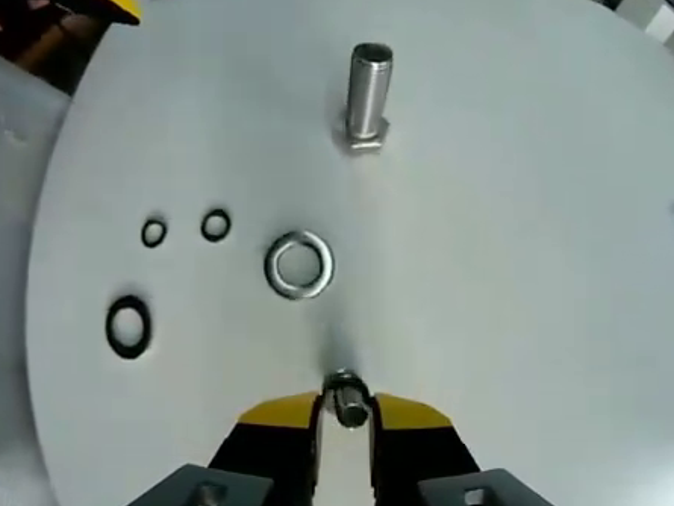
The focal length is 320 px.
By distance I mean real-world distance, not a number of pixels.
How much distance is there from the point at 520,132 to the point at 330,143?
5.40 inches

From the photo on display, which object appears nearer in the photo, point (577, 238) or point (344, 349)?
point (344, 349)

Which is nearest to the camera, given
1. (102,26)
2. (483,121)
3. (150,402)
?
(150,402)

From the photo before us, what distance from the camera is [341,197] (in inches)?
6.79

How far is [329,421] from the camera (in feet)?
0.453

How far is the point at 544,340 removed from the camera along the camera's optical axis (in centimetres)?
15.1

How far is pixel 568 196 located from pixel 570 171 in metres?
0.023

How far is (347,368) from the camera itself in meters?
0.147

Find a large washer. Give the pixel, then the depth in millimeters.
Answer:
(300, 267), 160 millimeters

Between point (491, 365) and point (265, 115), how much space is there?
0.649ft

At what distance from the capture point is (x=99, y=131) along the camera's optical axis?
7.44 inches

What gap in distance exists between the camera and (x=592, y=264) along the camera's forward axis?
0.165 meters

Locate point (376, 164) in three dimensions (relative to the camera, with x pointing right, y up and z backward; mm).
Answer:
(23, 51, -179)

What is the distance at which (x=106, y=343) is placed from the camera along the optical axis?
146 mm

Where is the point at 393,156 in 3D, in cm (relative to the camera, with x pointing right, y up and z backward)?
(3.3, 5.6, -18.1)

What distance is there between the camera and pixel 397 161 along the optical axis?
180 mm

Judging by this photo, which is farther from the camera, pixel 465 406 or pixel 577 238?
pixel 577 238

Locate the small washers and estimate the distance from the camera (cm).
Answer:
[215, 224], 16.7 cm

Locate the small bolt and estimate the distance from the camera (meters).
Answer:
(349, 403), 0.118 meters

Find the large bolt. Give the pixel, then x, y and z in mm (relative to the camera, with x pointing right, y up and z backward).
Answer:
(365, 93), at (14, 76, -140)

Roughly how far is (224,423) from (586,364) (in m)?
0.213
